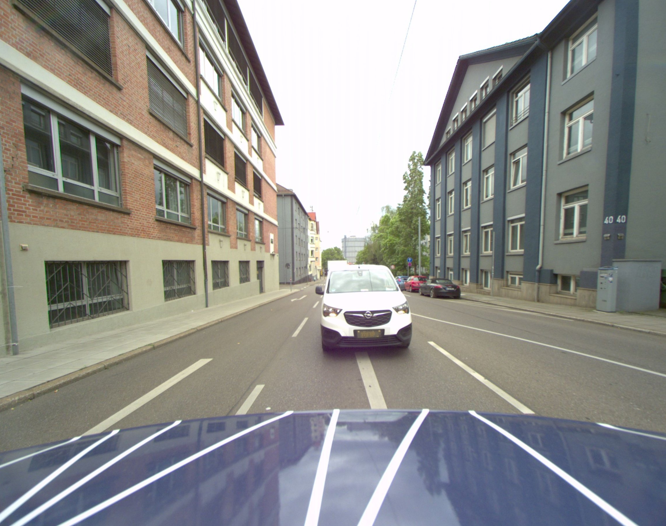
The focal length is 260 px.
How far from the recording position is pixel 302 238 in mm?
48753

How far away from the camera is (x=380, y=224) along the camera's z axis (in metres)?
62.3

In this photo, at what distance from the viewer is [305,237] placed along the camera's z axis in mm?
54065

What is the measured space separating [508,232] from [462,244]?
20.1 ft

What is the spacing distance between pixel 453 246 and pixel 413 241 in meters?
14.8

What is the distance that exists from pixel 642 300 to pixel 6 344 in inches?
701

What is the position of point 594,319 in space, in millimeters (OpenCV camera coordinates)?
(9153, 1984, 9012)

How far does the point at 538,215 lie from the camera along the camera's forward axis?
13560 millimetres

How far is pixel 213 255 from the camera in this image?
13.9m

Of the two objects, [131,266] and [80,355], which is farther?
[131,266]

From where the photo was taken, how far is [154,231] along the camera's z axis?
31.5 feet

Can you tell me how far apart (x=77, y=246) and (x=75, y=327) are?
2.04 meters

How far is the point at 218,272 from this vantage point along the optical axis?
1490 cm

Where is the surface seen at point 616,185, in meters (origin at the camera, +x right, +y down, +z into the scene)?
(10.50, -2.84, 9.78)

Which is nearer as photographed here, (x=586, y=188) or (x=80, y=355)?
(x=80, y=355)

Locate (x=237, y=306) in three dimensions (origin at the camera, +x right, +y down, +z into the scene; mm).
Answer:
(-5245, 2399, 14415)

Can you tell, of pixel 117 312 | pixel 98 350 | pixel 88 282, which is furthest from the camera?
pixel 117 312

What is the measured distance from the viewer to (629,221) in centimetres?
984

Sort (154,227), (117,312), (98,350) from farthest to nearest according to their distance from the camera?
(154,227) → (117,312) → (98,350)

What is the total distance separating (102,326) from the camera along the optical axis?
7240mm

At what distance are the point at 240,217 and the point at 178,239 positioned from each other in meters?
9.86

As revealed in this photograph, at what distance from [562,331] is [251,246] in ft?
59.6

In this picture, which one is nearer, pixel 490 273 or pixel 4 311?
pixel 4 311
